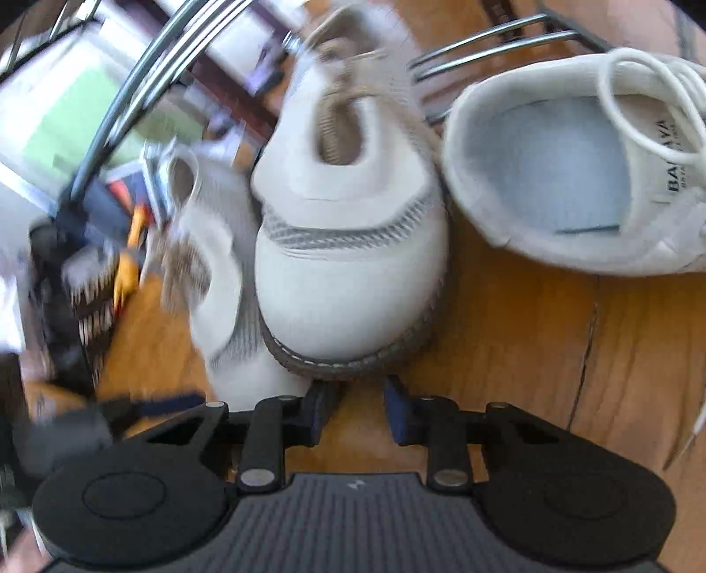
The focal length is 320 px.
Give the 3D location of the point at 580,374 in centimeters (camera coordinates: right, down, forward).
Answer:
(11.4, 3.6, 13.3)

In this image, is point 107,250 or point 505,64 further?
point 107,250

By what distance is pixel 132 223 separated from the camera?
2.115 ft

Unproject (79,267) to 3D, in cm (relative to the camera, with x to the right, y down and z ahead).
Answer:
(-62.9, -8.1, 55.6)

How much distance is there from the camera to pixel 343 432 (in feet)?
0.661

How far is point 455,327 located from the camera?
187 mm

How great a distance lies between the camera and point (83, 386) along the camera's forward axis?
579 millimetres

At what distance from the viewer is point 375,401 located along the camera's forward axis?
0.653 feet

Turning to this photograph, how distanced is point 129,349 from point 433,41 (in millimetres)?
729

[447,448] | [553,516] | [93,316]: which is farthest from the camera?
[93,316]

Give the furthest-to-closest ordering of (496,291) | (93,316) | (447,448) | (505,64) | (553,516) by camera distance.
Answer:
(93,316) > (505,64) > (496,291) > (447,448) > (553,516)

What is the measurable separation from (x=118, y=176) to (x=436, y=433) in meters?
0.866

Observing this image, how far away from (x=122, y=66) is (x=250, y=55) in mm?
567

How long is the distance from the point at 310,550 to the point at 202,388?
0.319m

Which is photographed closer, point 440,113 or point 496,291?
point 496,291

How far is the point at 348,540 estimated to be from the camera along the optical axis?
0.135 feet

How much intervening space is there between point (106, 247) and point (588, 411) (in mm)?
859

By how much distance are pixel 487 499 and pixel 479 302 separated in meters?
0.150

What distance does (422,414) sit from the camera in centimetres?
8.8

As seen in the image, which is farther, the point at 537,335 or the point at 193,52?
the point at 193,52

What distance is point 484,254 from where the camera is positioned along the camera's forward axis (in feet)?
0.635

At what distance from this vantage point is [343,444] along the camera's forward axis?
0.198 metres

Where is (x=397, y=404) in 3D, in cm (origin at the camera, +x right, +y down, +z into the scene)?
(1.4, 3.2, 10.0)
